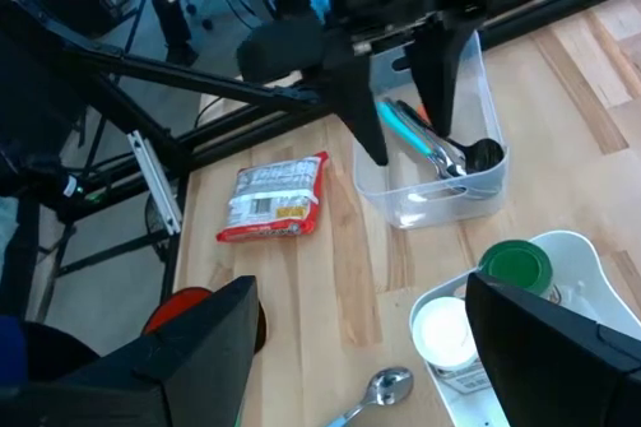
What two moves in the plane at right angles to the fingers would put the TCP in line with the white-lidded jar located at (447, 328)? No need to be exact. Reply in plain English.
It needs 62 millimeters to the right and 95 millimeters down.
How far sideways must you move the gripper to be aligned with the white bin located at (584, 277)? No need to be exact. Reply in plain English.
For the white bin located at (584, 277): 177 millimeters to the right.
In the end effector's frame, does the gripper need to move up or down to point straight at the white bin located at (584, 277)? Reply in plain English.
To aim directly at the white bin located at (584, 277), the end effector must shift, in its own frame, down.
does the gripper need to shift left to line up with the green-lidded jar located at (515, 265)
no
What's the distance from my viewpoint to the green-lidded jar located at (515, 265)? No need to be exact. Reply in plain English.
Maybe 262 millimeters.
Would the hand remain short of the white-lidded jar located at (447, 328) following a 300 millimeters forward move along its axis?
no
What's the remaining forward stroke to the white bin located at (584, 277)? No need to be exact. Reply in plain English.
Around 177 millimeters to go.
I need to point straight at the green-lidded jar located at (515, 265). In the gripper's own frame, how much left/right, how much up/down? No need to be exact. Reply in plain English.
The sideways and vertical offset from the gripper's axis to the green-lidded jar located at (515, 265) is 106 millimeters to the right and 60 millimeters down.
